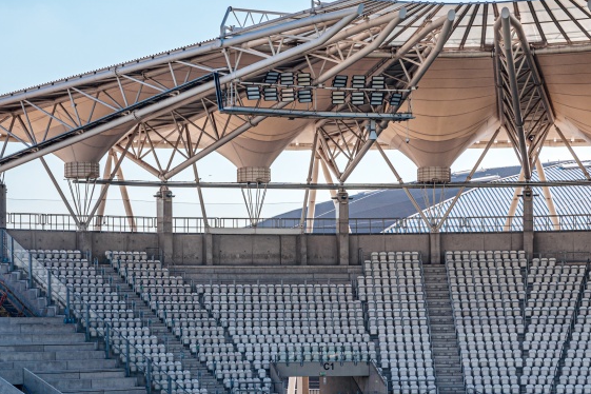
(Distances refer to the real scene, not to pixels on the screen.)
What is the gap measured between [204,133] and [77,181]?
208 inches

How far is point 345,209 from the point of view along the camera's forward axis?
2146 inches

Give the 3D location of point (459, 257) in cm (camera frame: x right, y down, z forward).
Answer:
(669, 247, 5337)

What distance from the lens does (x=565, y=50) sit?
1763 inches

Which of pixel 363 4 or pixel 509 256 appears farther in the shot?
pixel 509 256

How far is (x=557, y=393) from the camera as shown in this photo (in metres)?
44.0

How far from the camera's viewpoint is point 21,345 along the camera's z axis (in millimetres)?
37998

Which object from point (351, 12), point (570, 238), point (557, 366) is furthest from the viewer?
point (570, 238)

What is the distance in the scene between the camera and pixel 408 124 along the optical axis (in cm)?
5147

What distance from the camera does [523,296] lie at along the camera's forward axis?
50035 mm

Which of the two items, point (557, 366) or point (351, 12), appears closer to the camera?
point (351, 12)

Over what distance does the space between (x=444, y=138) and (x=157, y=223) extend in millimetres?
12095

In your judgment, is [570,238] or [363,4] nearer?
[363,4]

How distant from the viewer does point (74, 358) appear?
38.8 metres

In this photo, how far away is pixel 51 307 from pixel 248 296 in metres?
8.82

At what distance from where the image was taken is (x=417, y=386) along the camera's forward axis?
44548 mm

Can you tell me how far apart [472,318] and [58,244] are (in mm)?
15905

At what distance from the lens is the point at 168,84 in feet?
147

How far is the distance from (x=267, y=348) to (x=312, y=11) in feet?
40.6

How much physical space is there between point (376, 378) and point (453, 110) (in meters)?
11.7

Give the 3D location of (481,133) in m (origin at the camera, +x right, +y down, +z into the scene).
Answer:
(7.61, -2.61, 53.54)

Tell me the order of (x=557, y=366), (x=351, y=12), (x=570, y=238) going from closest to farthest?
(x=351, y=12)
(x=557, y=366)
(x=570, y=238)

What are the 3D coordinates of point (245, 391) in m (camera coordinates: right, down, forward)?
(-1.61, 6.33, 42.30)
